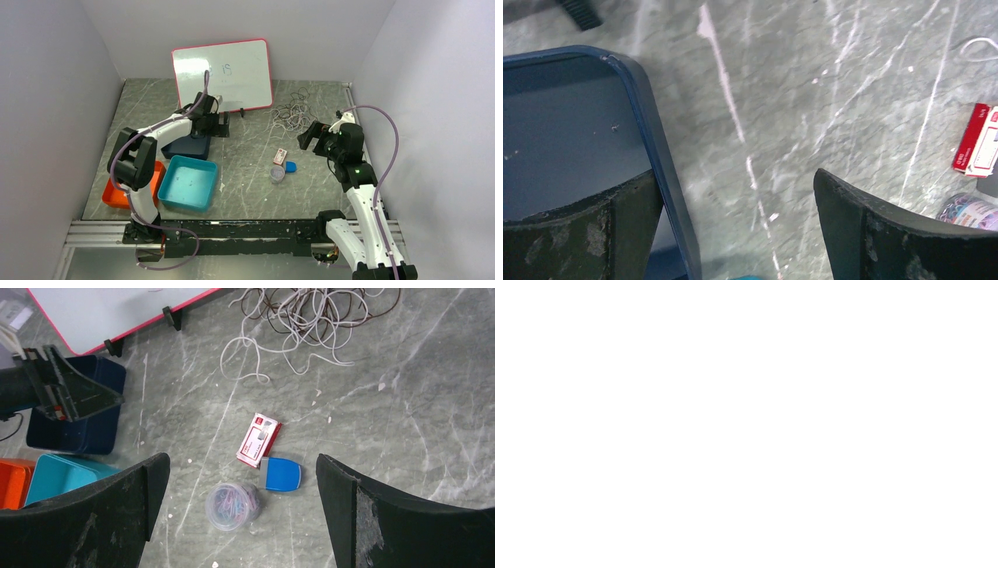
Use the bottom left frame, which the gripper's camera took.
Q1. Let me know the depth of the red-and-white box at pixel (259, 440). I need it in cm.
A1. ~35.3cm

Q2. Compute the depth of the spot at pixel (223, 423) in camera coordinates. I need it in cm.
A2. ~39.9cm

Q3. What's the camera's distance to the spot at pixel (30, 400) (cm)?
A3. ~33.4cm

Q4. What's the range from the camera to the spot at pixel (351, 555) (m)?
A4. ~0.097m

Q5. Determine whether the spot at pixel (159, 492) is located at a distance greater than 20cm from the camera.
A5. no

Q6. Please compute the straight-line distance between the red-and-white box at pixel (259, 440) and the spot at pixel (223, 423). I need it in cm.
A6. ~7.6cm

